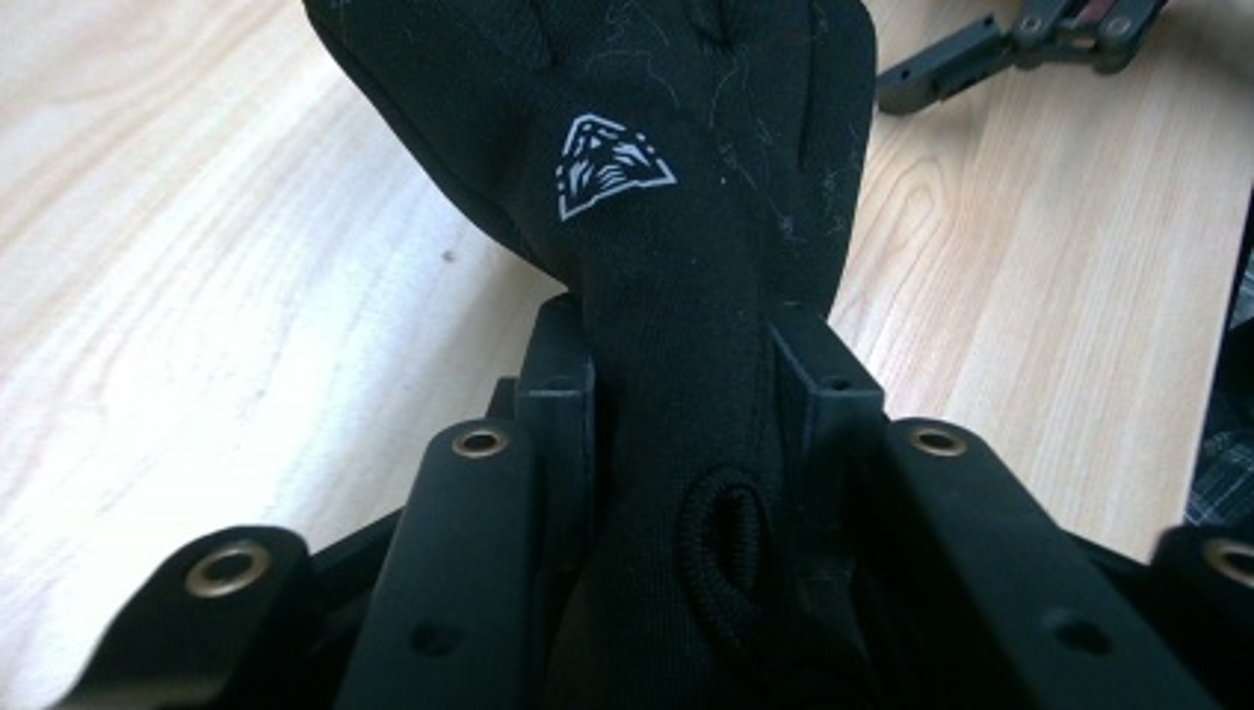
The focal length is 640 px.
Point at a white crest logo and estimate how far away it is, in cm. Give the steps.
Pixel: (610, 164)
Endpoints: (554, 174), (649, 142)
Size in the image = √((649 - 554)² + (174 - 142)²) = 100 px
Actual size ≈ 1.5 cm
Depth = focal length × actual size / size in the image = 640 × 1.5 / 100 = 9.6 cm
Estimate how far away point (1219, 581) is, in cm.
6.1
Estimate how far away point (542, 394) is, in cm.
8.2
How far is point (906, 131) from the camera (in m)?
0.235
